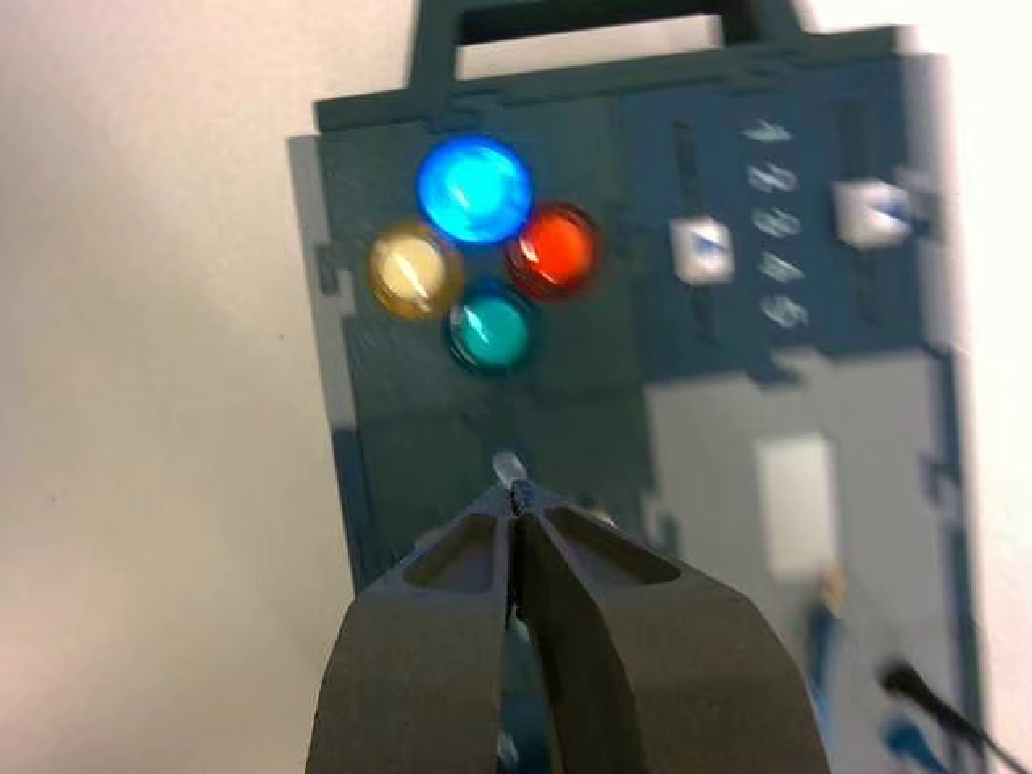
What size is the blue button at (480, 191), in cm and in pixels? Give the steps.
Real size ~ 3.7 cm
Edges: (418, 191), (531, 191)
Size in the image = 531 - 418 = 113 px
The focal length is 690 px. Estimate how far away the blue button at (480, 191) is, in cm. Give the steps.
Distance from the camera = focal length * real size / size in the image = 690 * 3.7 / 113 = 22.6 cm
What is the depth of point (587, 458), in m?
0.237
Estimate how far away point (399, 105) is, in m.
0.227
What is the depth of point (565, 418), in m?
0.236
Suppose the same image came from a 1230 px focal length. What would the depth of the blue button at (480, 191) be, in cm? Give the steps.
Distance from the camera = focal length * real size / size in the image = 1230 * 3.7 / 113 = 40.3 cm
